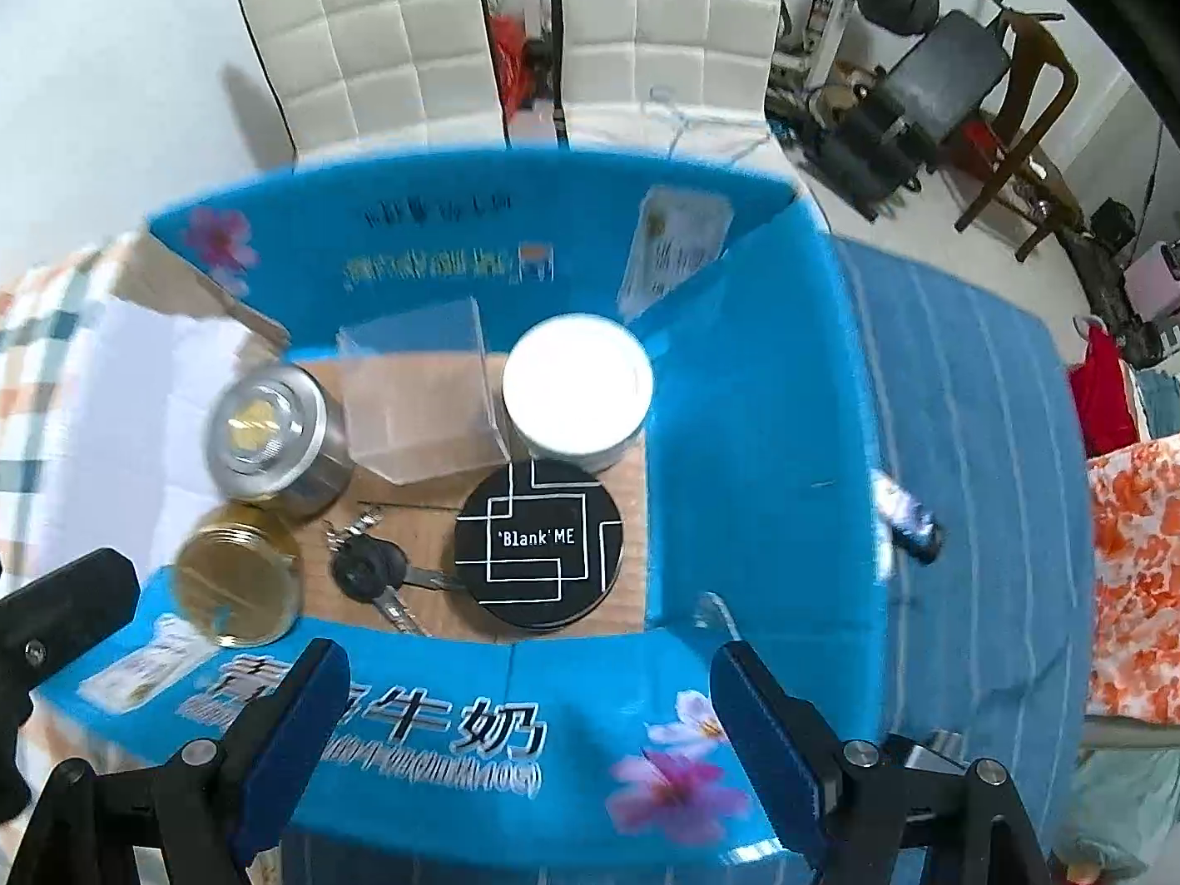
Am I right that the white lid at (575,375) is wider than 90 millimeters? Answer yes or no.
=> no
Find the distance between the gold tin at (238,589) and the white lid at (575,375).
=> Approximately 0.182 meters.
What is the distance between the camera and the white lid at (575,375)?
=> Looks like 0.224 meters.
